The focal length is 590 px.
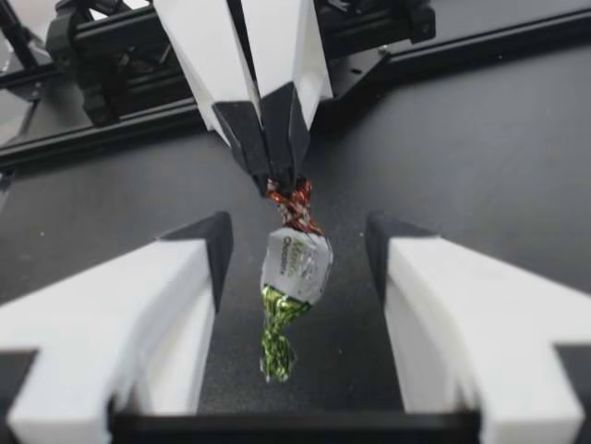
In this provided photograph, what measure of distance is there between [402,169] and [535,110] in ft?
0.444

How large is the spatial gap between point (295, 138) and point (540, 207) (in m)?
0.331

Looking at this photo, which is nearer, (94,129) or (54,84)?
(94,129)

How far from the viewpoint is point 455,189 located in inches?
18.80

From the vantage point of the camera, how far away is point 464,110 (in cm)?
54.5

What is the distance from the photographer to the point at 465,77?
582mm

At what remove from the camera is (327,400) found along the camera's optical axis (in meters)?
0.379

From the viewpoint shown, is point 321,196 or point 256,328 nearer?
point 256,328

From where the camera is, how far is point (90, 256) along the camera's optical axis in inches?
20.29

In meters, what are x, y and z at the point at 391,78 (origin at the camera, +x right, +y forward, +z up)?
(0.103, 0.610, 0.158)

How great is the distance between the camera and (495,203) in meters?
0.459

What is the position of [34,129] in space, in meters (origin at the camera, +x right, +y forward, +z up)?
(-0.299, 0.680, 0.117)

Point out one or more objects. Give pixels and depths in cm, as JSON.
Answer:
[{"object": "candy", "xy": [295, 268], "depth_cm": 16.4}]

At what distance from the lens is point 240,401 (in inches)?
15.40

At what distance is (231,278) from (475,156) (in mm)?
229

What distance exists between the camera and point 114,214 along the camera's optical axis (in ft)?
1.795

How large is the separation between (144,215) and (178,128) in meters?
0.128

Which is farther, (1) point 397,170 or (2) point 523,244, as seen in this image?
(1) point 397,170
